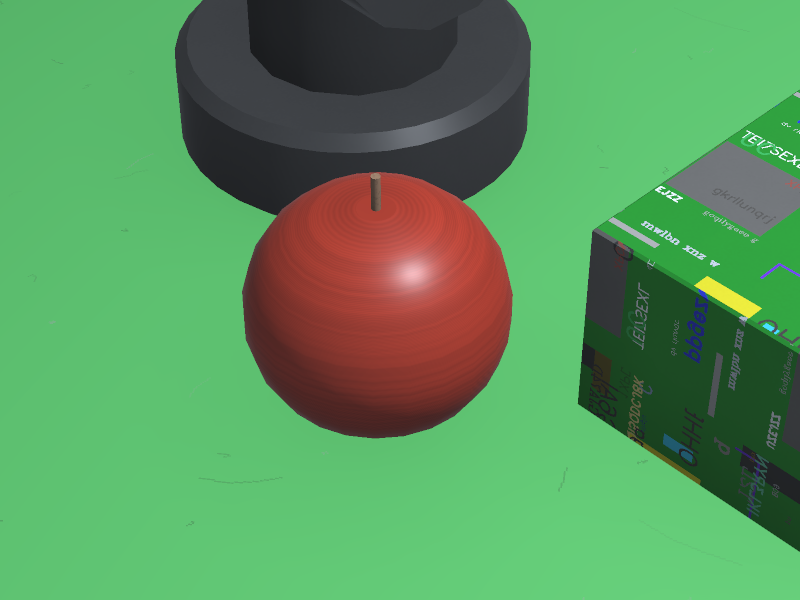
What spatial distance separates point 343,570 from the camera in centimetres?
46.8

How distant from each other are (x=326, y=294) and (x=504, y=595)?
8.6 centimetres

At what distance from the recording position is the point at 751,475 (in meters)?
0.470

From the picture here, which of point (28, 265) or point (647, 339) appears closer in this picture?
point (647, 339)

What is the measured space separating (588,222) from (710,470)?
11.3cm

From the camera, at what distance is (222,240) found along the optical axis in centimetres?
56.4

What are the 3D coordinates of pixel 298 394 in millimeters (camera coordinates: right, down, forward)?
(-26, 24, 474)

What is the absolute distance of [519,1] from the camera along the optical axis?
26.06 inches

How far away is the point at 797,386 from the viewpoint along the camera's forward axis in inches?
17.38

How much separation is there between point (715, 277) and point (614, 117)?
0.165 m

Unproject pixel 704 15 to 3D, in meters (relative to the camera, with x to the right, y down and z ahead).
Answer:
(0.106, -0.099, 0.655)

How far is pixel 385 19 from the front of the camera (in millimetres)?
519

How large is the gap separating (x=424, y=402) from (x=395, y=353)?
1.8 centimetres

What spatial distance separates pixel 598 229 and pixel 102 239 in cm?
16.9

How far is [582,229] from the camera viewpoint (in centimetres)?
56.7

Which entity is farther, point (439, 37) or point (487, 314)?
point (439, 37)

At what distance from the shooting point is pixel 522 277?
0.551 m

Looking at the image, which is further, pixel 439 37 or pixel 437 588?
pixel 439 37

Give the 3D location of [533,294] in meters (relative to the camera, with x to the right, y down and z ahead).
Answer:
(0.039, -0.002, 0.545)

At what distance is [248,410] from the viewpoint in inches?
20.07

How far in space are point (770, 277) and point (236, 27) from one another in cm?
20.9
